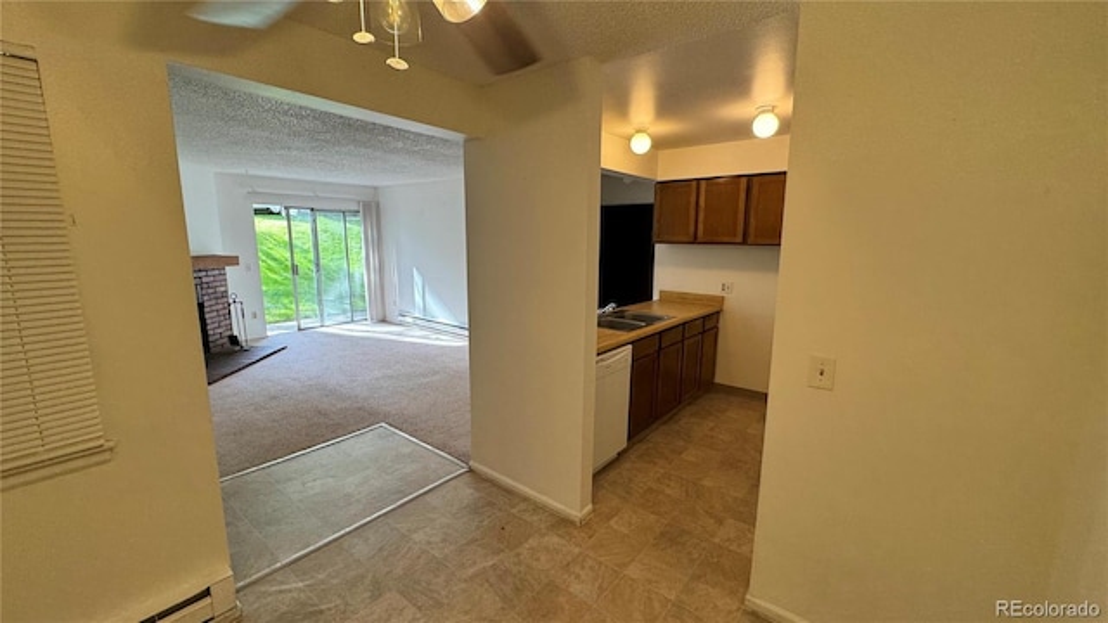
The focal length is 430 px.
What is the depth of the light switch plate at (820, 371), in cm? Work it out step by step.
Opposite edges: (821, 356), (821, 389)
Real size ≈ 12.0 cm
Size in the image = 389 - 356 = 33 px
Distance from the camera = focal length * real size / size in the image = 430 * 12.0 / 33 = 156.4 cm
